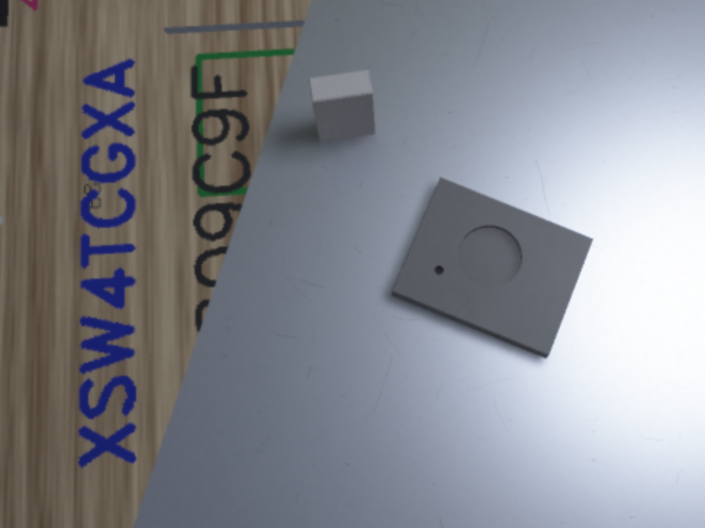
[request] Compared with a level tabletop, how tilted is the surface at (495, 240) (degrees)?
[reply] 0 degrees.
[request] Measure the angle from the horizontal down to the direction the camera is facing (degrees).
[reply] 77 degrees.
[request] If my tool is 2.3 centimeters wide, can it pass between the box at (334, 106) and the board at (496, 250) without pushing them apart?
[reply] Yes.
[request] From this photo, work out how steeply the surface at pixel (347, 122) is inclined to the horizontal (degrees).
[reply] 90 degrees.
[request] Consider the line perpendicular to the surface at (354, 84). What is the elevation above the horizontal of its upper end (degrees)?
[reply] 90 degrees.
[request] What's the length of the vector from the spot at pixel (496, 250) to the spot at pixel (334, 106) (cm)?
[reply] 11.2 centimeters.
